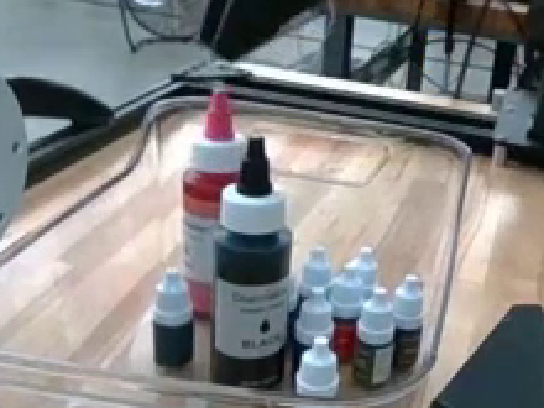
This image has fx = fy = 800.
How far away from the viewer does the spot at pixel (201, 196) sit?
about 16.2 inches
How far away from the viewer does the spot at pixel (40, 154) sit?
about 26.4 inches
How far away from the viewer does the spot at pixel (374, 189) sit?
about 26.1 inches
